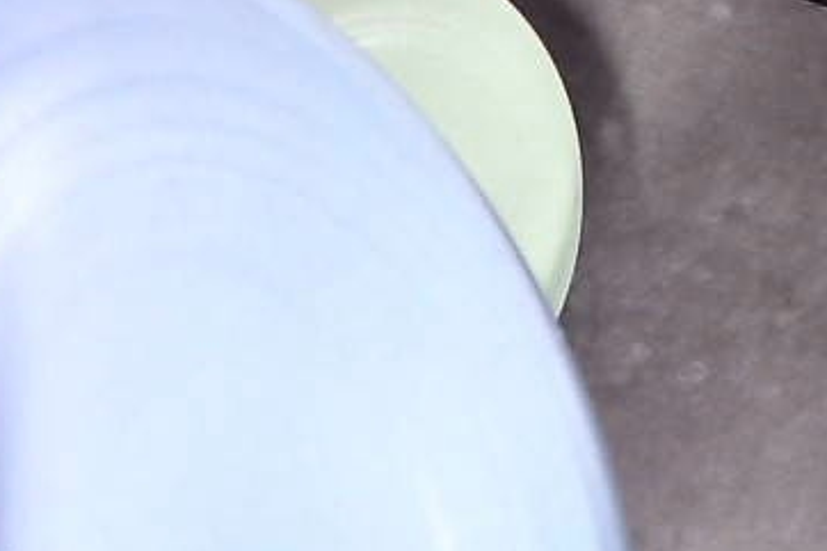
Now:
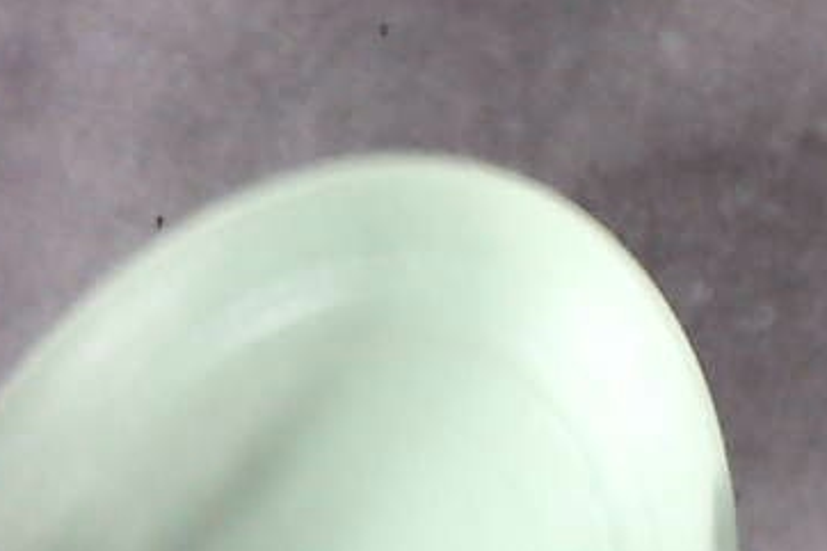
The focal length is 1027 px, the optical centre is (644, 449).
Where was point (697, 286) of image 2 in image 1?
[637, 346]
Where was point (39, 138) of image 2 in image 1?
hidden
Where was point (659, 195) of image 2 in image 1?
[601, 265]
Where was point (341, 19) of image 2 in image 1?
hidden
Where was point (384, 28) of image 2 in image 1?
hidden
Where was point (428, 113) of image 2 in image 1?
hidden
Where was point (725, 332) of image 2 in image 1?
[663, 387]
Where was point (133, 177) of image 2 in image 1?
hidden
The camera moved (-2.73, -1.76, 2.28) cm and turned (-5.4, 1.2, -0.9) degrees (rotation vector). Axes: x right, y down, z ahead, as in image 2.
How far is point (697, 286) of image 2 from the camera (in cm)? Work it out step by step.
Match in image 1: (637, 346)
Lens distortion: small
With the camera's turn undone = (637, 346) rotated by (5.4, -1.2, 0.9) degrees = (618, 247)
Disparity in x = 618 - 697 = -79 px
Pixels from centre = 618 - 644 = -26 px
Depth = (focal length · move right - pixels from centre · move ahead) / disparity = (1027 · (-2.73) - (-26) · 2.28) / (-79) = (-2803.71 - (-59.28)) / (-79) = -2744.43 / (-79) = 34.7 cm
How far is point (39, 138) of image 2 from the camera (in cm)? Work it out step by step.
Match in image 1: hidden, so can't triangulate
Estimated depth ≈ 42.8 cm
